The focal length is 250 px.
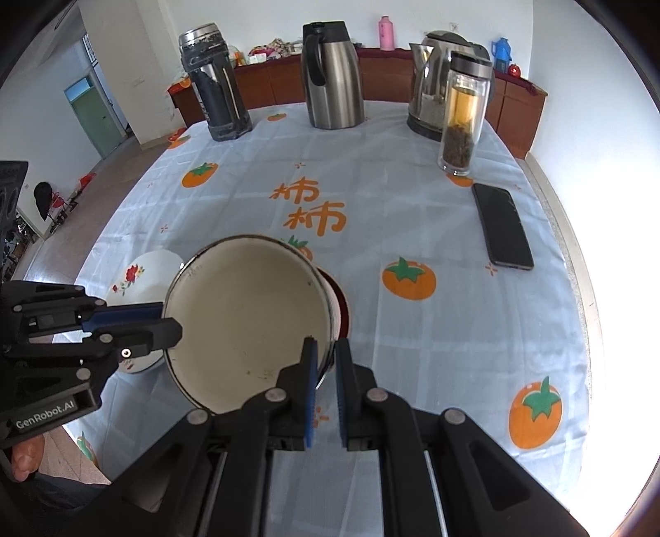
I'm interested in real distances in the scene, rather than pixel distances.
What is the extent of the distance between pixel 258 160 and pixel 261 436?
51.1 centimetres

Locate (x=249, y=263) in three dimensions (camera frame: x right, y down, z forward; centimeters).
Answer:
(-4.7, -1.2, 15.8)

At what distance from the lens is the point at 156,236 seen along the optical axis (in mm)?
394

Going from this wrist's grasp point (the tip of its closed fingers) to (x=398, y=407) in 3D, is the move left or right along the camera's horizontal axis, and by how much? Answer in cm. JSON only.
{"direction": "right", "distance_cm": 2.4}

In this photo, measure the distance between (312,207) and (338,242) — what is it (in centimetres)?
8.0

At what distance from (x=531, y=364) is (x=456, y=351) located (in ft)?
0.34

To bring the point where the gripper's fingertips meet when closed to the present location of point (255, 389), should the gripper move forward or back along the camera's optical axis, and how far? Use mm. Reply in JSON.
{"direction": "forward", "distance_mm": 21}

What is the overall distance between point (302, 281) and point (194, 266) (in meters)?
0.07

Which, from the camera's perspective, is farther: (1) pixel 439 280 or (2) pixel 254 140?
(2) pixel 254 140

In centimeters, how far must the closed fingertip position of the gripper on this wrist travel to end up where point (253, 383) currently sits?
6.1

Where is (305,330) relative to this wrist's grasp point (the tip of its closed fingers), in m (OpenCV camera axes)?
(-0.013, -0.006, 0.031)

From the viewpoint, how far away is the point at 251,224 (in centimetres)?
36.3

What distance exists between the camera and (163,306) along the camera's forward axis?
0.14m

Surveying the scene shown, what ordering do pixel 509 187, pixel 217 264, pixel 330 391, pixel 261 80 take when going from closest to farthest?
pixel 217 264, pixel 330 391, pixel 509 187, pixel 261 80

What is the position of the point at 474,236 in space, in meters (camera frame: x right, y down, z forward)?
(0.211, -0.064, 0.302)

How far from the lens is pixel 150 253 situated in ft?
1.01

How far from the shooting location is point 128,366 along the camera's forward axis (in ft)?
0.73

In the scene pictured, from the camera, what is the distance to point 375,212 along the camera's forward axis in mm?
343

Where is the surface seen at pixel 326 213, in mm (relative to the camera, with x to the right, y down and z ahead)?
(5, -99, 352)

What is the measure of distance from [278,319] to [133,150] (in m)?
5.09

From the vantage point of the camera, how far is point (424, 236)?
1.023 ft

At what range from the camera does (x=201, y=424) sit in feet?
0.21

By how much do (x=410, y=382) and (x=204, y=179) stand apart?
52.0cm

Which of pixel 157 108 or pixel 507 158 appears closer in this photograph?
pixel 507 158

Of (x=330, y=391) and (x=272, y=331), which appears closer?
(x=272, y=331)

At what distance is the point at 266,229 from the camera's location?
0.35 metres

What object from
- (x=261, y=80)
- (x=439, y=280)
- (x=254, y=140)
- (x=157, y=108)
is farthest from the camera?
(x=157, y=108)
